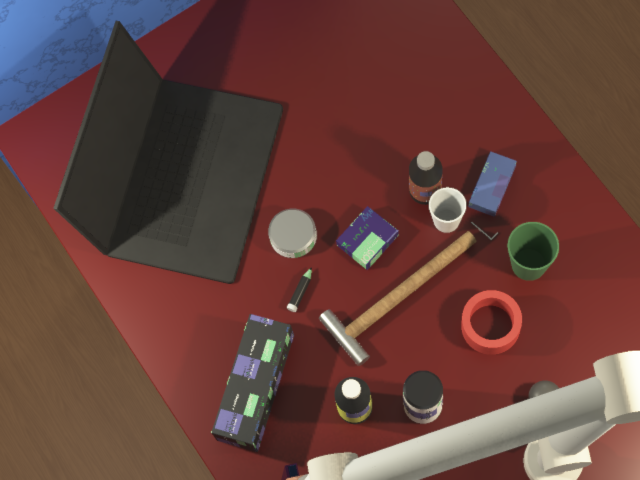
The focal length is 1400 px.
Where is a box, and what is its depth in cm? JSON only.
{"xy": [492, 184], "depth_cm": 251.4}
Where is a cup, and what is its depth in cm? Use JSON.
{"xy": [532, 249], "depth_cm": 249.3}
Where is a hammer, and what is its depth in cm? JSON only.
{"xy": [390, 301], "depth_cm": 245.7}
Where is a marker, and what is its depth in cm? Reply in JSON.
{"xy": [299, 291], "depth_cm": 248.2}
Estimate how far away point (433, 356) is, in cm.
244.6
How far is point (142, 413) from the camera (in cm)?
340.8
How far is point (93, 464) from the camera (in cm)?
337.4
